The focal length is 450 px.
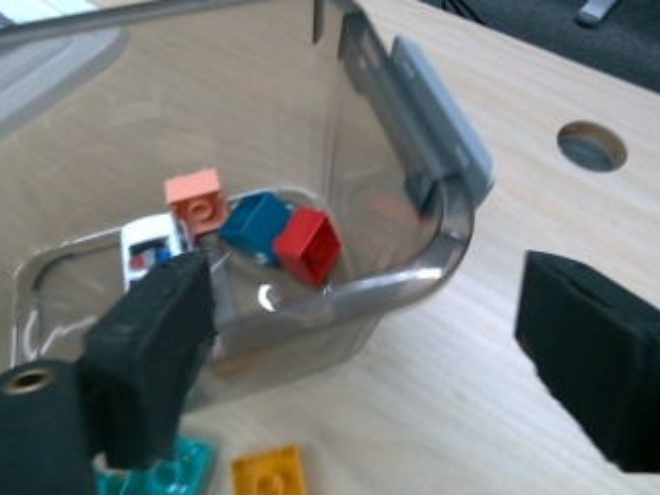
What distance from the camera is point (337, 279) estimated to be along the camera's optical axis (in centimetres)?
27.3

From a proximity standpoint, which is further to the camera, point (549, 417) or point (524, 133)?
point (524, 133)

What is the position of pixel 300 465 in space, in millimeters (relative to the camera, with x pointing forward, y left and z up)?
(223, 15, -109)

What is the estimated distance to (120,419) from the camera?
6.5 cm

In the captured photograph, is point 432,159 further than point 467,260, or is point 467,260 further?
point 467,260

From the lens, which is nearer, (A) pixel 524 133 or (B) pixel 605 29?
(A) pixel 524 133

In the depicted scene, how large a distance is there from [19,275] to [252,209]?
0.493 ft

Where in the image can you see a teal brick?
[159,475]

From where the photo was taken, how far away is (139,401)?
0.212ft

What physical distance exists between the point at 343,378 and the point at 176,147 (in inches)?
6.51

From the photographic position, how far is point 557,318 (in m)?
0.08

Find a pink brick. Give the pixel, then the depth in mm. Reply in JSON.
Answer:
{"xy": [196, 196], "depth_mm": 265}

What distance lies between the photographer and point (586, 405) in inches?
2.97

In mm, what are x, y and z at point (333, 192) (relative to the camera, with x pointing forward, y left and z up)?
(277, -2, 34)

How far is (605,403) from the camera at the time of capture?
2.79 inches

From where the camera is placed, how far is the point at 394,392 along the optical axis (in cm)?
24.1

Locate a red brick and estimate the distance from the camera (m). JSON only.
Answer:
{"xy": [308, 244], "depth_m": 0.248}

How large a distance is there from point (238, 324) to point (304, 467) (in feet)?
0.44

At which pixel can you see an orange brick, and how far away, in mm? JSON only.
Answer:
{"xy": [269, 473], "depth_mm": 203}

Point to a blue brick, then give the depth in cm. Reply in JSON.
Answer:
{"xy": [254, 223], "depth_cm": 25.2}

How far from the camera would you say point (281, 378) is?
230mm

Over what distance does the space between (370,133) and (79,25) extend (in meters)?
0.13
